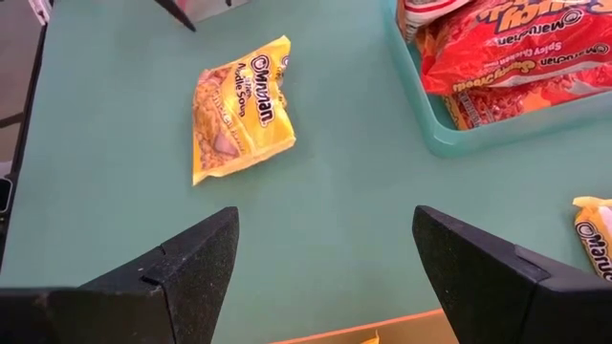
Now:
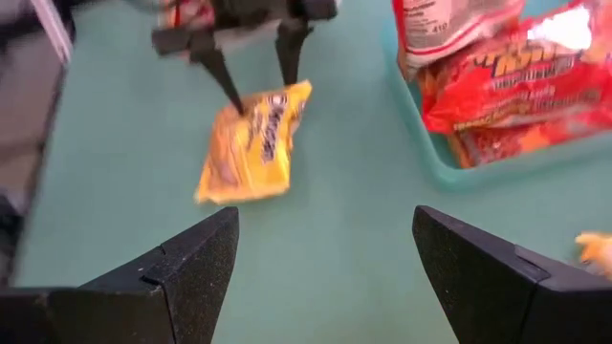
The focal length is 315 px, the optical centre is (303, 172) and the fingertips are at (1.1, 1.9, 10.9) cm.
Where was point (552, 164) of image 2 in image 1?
[553, 125]
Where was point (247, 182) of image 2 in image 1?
[249, 149]
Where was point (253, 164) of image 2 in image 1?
[252, 128]
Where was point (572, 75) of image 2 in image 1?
[581, 28]
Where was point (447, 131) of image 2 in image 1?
[446, 92]
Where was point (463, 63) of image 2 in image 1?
[465, 20]
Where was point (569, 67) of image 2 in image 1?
[578, 19]
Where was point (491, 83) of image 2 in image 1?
[495, 40]
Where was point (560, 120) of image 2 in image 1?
[565, 79]
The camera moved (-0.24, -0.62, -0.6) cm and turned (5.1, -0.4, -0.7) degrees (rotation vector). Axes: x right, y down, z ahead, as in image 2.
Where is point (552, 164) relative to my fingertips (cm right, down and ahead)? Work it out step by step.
Same point in image 1: (553, 125)
Lens distortion: small
Corrected for the turn = (553, 125) rotated by (-5.1, 0.4, 0.7) degrees = (555, 156)
Disparity in y = 156 - 164 = -8 px, too small to triangulate
Depth ≈ 27.1 cm
Right of the camera ≈ 21.8 cm
Down from the camera ≈ -0.7 cm
Offset = (right, down, depth) - fingertips = (21.8, -0.7, 27.1) - (1.1, 1.9, 10.9) = (20.7, -2.6, 16.2) cm
Would the fingertips close on that exact spot? no
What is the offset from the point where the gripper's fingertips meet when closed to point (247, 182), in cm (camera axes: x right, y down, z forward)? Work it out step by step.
Same point in image 1: (249, 149)
Lens distortion: small
Corrected for the turn = (249, 149) rotated by (-5.1, 0.4, 0.7) degrees = (252, 176)
Disparity in y = 176 - 182 = -6 px, too small to triangulate
Depth ≈ 31.2 cm
Right of the camera = (x - centre x) * depth / focal length = (247 - 303) * 31.2 / 315 = -5.5 cm
Down from the camera = (y - centre y) * depth / focal length = (182 - 172) * 31.2 / 315 = 1.0 cm
Offset = (right, down, depth) - fingertips = (-5.5, 1.0, 31.2) - (1.1, 1.9, 10.9) = (-6.6, -0.9, 20.3) cm
Would the fingertips close on that exact spot? no
